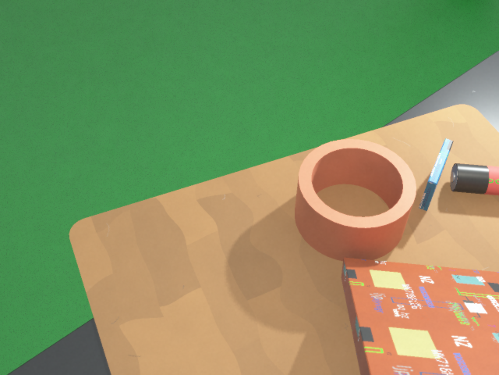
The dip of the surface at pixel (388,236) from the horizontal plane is 90°.
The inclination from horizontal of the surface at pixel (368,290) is 38°.
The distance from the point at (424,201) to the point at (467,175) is 0.046 meters.
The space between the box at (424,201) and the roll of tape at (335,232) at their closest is 0.015 meters.
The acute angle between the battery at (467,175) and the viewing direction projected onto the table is 86°.
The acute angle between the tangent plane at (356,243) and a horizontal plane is 90°.
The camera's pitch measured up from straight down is 41°.
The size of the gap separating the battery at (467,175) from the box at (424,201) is 0.007 meters.
